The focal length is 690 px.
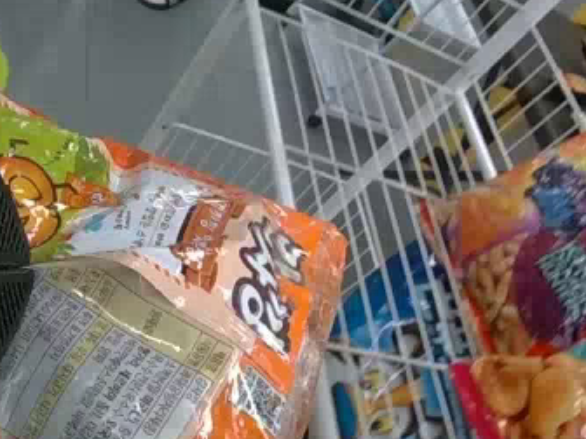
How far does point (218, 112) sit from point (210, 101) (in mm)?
44

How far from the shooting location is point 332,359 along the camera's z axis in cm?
61.9

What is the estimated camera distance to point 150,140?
0.731 m

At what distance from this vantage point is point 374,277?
2.114 ft

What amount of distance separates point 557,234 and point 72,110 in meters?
1.502

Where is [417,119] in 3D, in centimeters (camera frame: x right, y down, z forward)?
(13.5, -10.8, 76.5)

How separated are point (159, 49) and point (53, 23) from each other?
32.7 centimetres

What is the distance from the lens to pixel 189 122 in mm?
1992

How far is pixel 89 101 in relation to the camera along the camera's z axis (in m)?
1.816

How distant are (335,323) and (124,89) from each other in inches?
56.91

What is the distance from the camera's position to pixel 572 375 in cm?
42.2

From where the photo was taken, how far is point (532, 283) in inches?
19.03

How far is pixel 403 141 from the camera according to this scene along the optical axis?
0.779 metres

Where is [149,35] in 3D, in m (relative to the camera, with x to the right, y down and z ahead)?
(-0.442, -0.562, 2.122)

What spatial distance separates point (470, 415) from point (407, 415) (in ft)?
0.390

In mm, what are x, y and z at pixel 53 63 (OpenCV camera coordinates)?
(-637, -414, 1820)

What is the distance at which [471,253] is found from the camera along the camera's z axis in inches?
20.64

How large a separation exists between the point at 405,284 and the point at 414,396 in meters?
0.103
